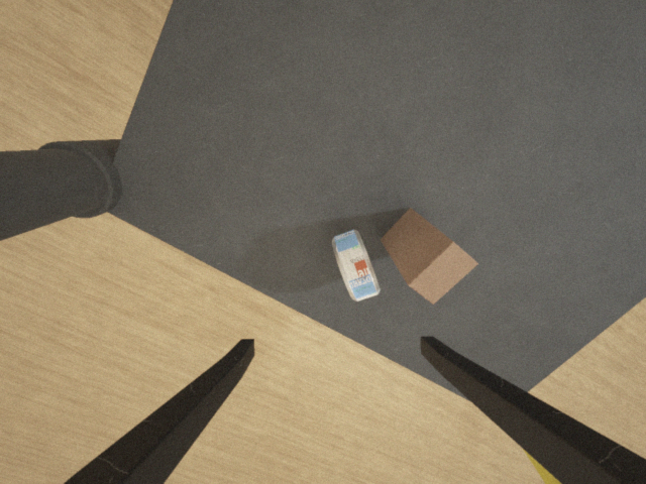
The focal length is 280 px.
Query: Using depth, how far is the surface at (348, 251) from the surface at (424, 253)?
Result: 8.0 cm
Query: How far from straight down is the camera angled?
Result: 22 degrees
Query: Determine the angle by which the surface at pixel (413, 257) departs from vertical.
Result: 0 degrees
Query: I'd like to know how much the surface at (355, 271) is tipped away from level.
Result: 18 degrees
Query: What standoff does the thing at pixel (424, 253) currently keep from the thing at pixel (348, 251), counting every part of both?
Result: 2.5 cm
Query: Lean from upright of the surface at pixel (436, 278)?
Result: 90 degrees
